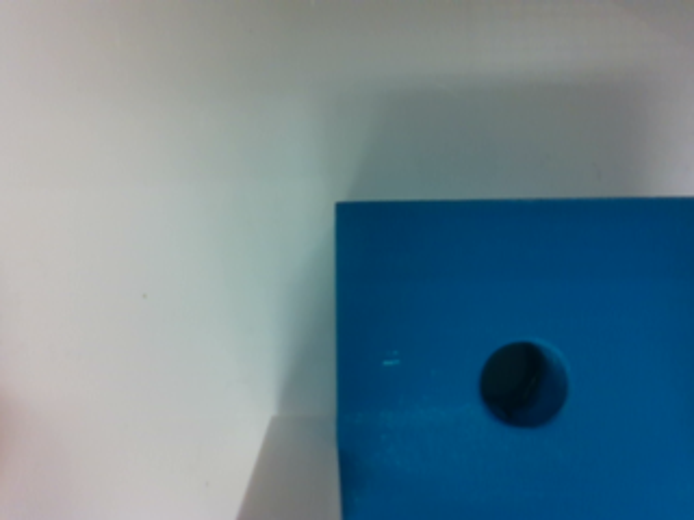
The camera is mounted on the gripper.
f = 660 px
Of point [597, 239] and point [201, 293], point [201, 293] is lower.
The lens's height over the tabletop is 153mm.
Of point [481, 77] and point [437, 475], point [437, 475] is higher.
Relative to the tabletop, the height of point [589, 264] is 30mm.
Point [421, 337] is 31mm above the tabletop.
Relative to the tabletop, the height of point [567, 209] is 30mm.
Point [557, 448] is 31mm above the tabletop.
